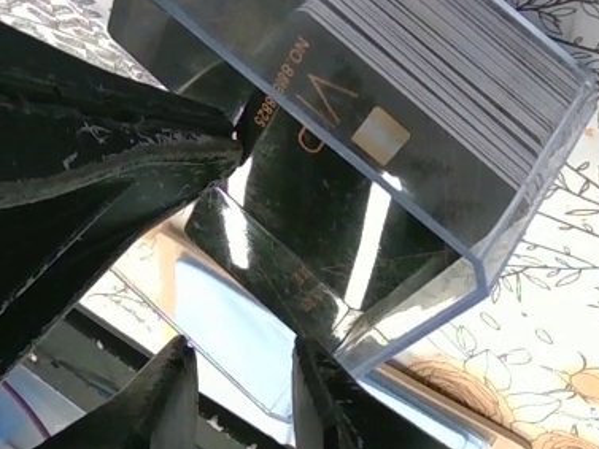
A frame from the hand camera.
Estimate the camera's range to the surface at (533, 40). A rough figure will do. 6in
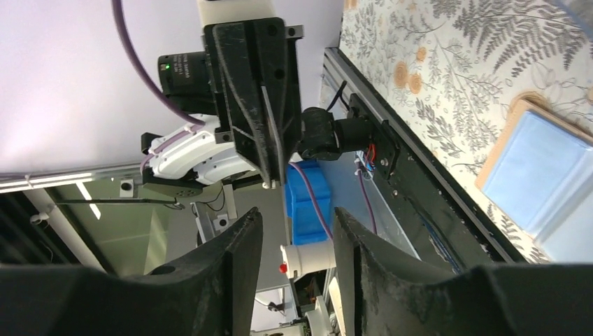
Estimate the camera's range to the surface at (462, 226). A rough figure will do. 14in
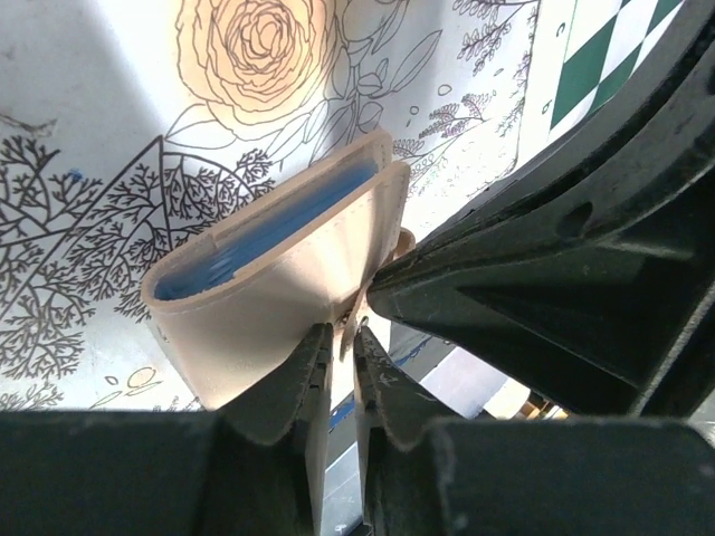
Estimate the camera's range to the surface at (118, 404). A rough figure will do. 5in
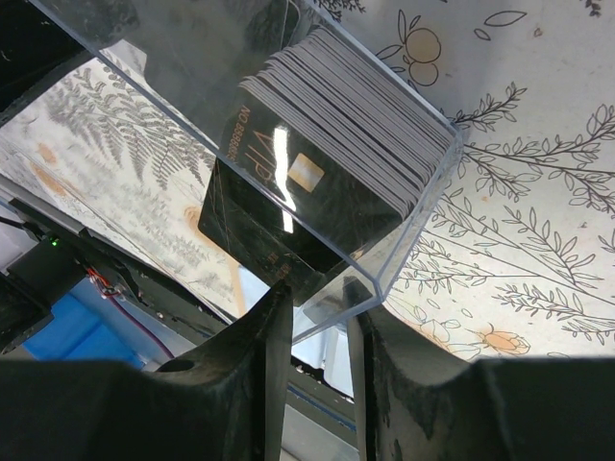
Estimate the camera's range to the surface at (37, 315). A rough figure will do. 18in
